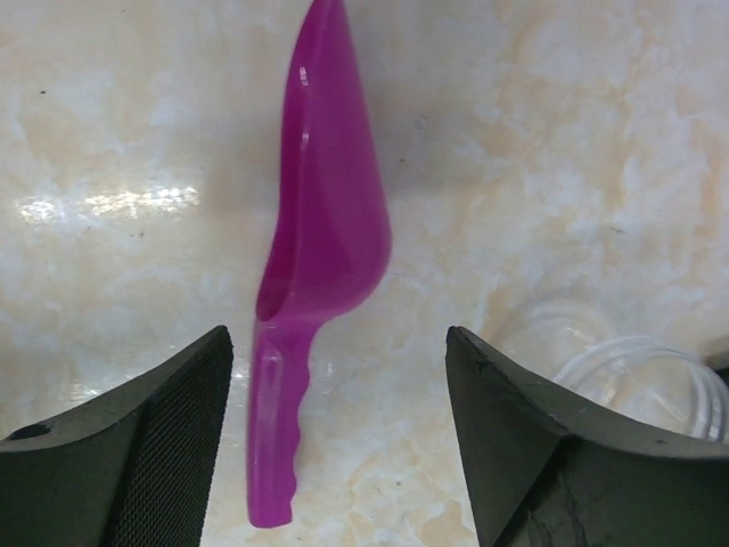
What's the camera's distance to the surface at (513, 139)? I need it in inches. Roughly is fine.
9 inches
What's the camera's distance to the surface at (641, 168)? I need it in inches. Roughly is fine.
9 inches
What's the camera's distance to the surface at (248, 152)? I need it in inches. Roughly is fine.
8 inches
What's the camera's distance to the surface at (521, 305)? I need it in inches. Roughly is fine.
10 inches
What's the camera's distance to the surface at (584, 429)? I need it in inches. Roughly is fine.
3 inches
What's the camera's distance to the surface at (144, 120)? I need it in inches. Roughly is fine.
7 inches
